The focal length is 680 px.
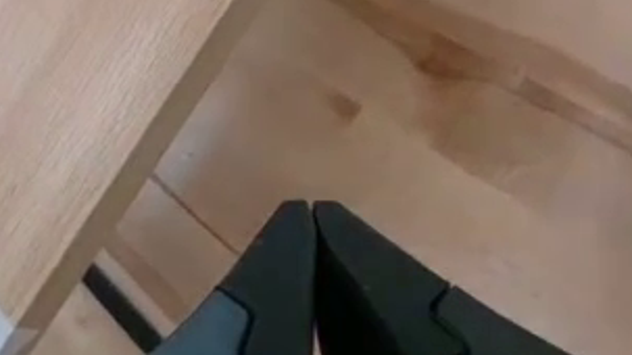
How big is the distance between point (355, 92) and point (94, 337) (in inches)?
6.97

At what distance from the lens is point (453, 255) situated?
0.887 ft

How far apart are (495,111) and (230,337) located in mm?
228

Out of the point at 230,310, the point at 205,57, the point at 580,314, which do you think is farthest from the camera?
the point at 580,314

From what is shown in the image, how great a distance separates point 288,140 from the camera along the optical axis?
0.313 metres

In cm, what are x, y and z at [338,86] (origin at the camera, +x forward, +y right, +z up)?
(30.8, 1.0, 4.1)

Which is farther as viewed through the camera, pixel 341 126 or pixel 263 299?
pixel 341 126

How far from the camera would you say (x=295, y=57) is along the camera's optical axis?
12.65 inches

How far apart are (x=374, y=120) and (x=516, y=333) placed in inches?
9.09

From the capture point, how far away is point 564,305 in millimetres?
250

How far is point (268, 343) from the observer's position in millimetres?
65

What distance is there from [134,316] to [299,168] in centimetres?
11.0

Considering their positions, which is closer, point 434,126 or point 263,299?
point 263,299

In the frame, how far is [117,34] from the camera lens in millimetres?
171

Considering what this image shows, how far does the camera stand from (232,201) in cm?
32.0

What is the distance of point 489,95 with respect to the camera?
0.277 m

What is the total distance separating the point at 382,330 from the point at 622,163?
8.17 inches

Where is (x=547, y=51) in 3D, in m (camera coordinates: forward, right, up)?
(0.271, 0.090, 0.050)

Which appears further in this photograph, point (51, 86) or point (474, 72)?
point (474, 72)

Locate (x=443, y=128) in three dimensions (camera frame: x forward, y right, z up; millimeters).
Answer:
(283, 51, 21)

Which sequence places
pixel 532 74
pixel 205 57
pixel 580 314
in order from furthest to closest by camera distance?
pixel 532 74, pixel 580 314, pixel 205 57

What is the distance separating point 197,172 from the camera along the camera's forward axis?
332mm
